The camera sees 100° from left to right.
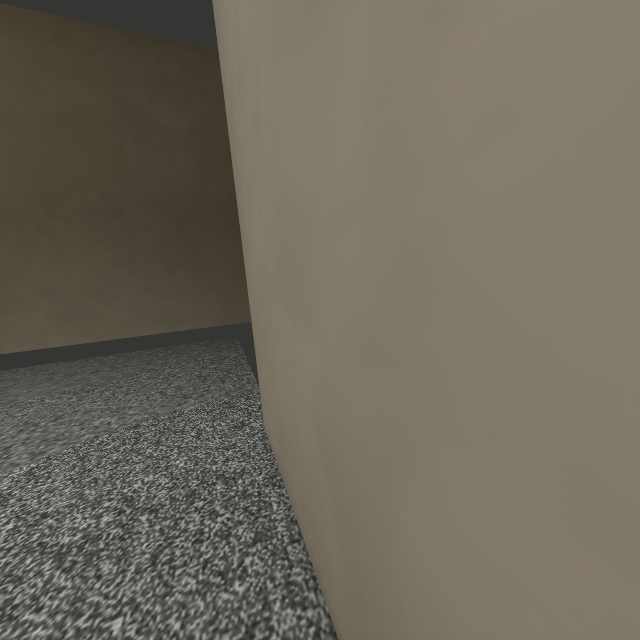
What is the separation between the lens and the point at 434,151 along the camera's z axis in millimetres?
153

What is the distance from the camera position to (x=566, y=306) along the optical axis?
0.104m

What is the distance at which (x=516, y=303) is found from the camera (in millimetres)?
122

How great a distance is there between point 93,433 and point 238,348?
1538mm

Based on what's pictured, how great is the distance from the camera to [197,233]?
4.231 meters

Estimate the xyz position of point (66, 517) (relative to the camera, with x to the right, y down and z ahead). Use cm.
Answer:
(-77.9, 60.7, 81.9)

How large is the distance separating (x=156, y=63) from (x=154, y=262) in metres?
2.794

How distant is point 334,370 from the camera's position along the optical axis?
1.110ft

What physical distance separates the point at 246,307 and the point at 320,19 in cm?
456.8

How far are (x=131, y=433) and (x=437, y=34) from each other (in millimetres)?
1647

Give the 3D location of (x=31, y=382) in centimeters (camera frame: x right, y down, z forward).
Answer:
(-239.3, 51.8, 221.0)

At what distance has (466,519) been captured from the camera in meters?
0.166

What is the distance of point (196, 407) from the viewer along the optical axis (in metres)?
1.500

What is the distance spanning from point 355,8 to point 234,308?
15.137ft

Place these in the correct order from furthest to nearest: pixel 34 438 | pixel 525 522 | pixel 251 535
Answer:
1. pixel 34 438
2. pixel 251 535
3. pixel 525 522

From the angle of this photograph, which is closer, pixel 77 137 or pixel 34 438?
pixel 34 438

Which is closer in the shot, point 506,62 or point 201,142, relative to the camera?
point 506,62

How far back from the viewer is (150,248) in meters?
4.026

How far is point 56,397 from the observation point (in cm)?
182.7

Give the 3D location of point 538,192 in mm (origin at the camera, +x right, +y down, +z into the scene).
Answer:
(89, -52, 108)

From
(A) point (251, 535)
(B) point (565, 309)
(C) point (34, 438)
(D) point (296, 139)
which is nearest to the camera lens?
(B) point (565, 309)

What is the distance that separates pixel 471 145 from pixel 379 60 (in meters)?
0.114

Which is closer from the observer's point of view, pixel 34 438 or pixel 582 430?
pixel 582 430
